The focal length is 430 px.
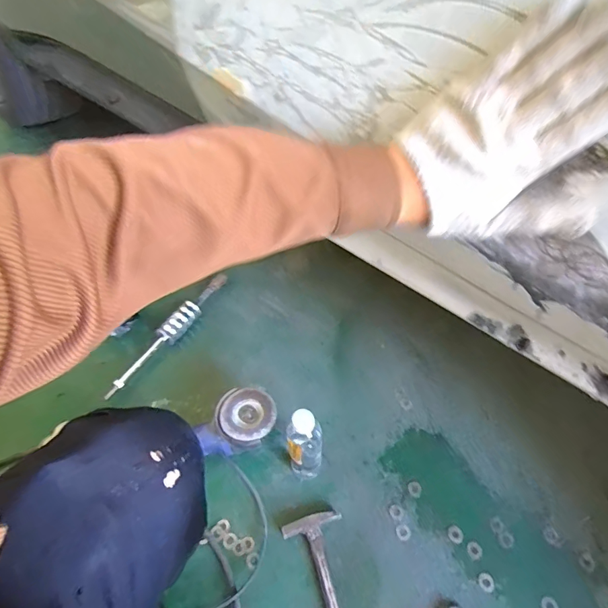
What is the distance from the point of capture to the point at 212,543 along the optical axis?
708 mm

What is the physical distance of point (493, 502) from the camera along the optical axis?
74.1 cm

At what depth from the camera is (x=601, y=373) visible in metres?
0.421

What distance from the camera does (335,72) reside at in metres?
0.407

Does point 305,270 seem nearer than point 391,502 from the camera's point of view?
No

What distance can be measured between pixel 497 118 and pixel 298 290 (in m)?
0.734

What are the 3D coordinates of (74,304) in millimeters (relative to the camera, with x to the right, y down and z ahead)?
(-140, 0, 264)

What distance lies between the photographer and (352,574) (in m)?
0.675

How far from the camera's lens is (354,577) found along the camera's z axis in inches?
26.45

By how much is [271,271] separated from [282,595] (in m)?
0.641

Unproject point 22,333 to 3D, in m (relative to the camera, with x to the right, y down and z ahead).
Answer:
(-0.149, 0.016, 0.229)

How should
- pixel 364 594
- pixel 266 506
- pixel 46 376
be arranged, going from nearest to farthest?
pixel 46 376 < pixel 364 594 < pixel 266 506

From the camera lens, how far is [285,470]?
77.5 cm

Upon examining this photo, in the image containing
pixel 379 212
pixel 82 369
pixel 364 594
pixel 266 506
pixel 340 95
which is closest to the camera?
pixel 379 212

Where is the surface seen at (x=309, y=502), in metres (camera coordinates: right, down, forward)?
(0.008, 0.340, 0.740)

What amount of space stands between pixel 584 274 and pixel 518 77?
159mm

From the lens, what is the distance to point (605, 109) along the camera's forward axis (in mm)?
270

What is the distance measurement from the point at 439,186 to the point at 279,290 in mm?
708

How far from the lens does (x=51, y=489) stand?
0.357 meters

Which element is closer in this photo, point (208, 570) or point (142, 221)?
point (142, 221)

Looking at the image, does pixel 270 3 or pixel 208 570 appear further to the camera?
pixel 208 570

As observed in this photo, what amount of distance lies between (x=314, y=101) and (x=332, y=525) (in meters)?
0.639
